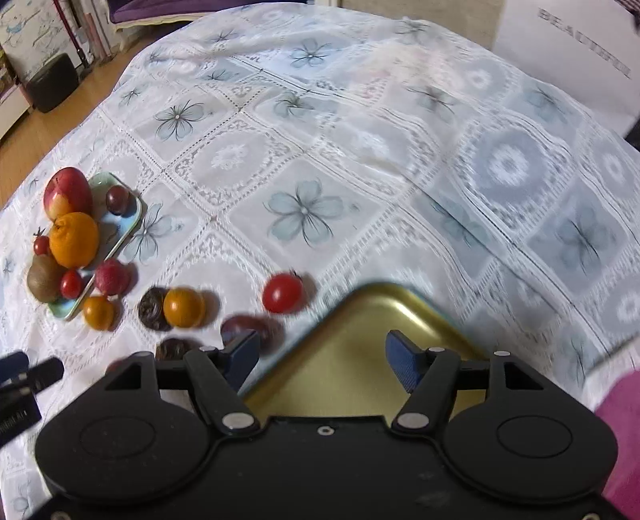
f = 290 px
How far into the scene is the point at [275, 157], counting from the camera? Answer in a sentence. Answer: The point at [275, 157] sits 319 millimetres from the camera.
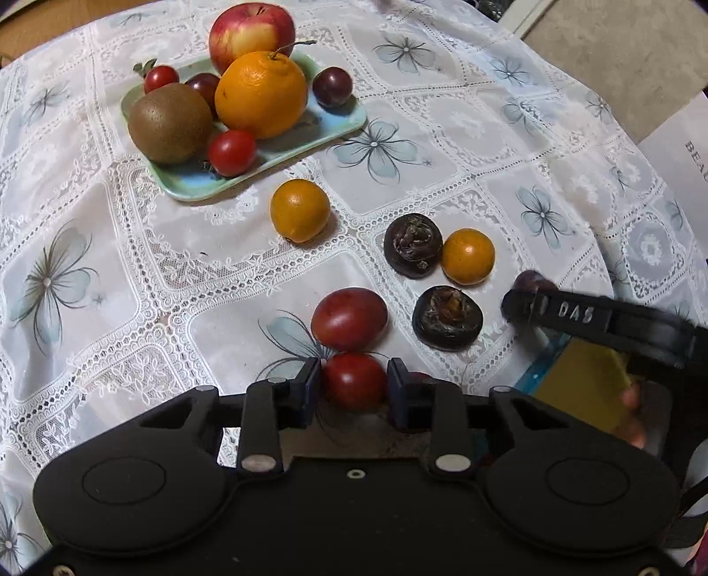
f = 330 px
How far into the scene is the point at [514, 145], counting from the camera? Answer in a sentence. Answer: The point at [514, 145] sits 328 millimetres from the camera.
